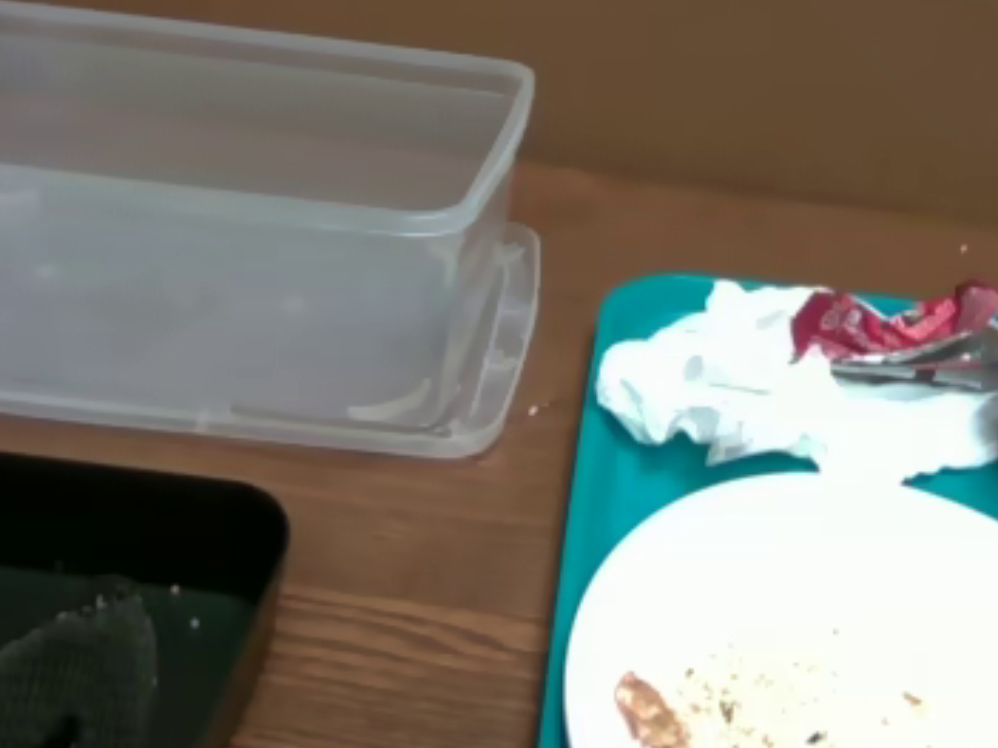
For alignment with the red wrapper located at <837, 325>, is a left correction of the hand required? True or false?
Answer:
False
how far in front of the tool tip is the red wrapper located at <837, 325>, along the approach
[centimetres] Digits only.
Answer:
28.5
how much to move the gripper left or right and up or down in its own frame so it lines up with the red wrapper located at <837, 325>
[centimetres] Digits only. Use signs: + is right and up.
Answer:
(10.3, -11.3)
